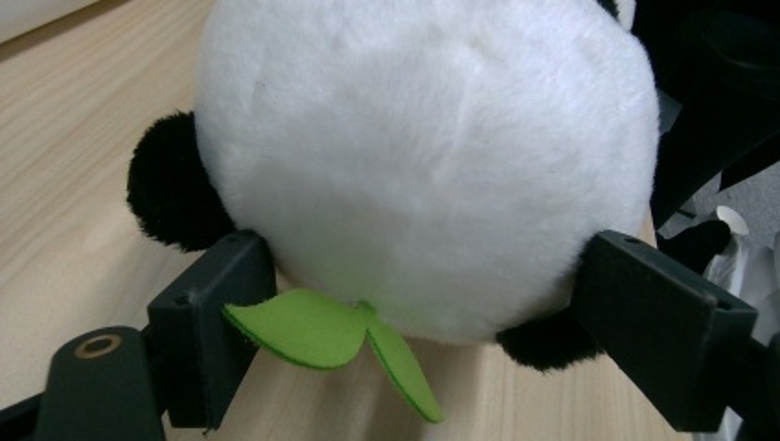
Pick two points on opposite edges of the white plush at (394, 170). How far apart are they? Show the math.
Actual size ≈ 9.6 cm
Endpoints: (208, 170), (652, 170)
Size in the image = 652 - 208 = 444 px
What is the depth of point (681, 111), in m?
0.386
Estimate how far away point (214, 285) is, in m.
0.064
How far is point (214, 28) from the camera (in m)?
0.081
